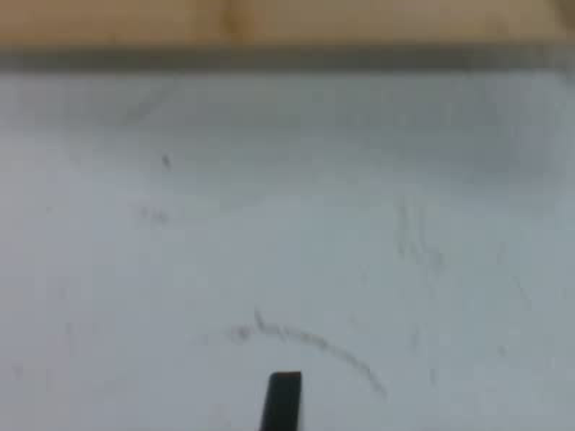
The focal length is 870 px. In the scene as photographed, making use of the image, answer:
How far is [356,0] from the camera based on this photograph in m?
0.26

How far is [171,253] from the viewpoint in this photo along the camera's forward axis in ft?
0.94

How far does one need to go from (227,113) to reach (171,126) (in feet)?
0.06

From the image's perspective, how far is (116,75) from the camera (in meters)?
0.28

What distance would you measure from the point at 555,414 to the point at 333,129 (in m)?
0.12

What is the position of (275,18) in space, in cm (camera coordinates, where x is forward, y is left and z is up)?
(26.4, 0.4, 5.9)

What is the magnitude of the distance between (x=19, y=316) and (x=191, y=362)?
0.06 meters

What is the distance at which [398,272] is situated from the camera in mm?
279

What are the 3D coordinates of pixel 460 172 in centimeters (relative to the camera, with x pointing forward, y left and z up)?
(27.4, -5.5, 1.4)

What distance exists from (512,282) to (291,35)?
0.341 ft

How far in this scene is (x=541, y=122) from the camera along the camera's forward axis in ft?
0.89

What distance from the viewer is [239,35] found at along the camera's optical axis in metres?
0.27

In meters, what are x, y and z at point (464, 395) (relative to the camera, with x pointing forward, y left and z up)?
(0.280, -0.058, -0.059)

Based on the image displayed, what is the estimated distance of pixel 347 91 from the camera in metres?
0.28

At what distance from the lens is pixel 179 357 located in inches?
11.41

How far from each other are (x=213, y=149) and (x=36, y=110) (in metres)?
0.06

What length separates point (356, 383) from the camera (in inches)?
11.18

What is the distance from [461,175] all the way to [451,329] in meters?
0.05
